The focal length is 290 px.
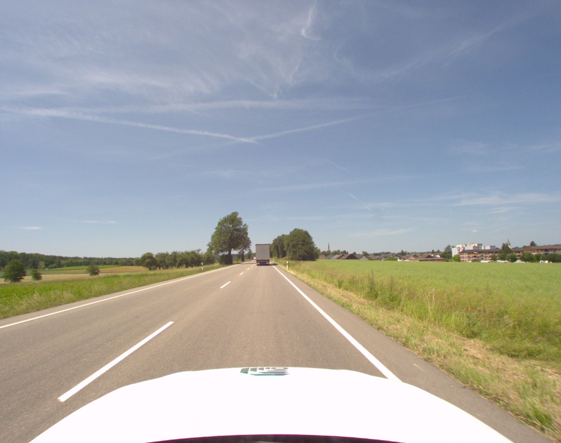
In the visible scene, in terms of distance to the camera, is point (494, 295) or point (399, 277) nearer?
point (494, 295)

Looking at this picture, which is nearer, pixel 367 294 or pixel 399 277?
pixel 367 294

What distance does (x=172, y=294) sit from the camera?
11986 mm

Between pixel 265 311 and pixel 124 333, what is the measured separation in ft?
12.1

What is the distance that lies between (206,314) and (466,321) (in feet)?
20.4

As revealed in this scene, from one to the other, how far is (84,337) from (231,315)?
338cm

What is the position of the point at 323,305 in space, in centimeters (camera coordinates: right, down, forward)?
(131, 260, 906)

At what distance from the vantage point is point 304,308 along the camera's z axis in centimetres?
858

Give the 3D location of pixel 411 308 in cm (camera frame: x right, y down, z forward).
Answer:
(380, 253, 869)

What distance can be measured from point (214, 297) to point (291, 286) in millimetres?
5204

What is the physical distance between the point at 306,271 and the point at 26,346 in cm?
2582

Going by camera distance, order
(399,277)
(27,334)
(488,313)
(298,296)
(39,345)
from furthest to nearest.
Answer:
1. (399,277)
2. (298,296)
3. (488,313)
4. (27,334)
5. (39,345)

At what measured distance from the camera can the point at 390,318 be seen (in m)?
7.29

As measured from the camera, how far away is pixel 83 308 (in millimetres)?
8793

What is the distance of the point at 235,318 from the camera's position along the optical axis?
7.12m

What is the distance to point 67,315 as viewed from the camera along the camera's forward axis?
746cm

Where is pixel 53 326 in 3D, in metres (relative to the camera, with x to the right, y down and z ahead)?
(-5.28, 2.38, 6.26)

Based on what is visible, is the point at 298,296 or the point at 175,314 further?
the point at 298,296

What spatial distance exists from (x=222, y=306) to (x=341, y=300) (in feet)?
13.2

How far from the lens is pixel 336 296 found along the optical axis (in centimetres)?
1110

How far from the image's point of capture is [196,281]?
64.7 feet

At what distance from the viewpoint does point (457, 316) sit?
706cm

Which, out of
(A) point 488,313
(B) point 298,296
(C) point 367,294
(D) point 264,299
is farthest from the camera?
(C) point 367,294
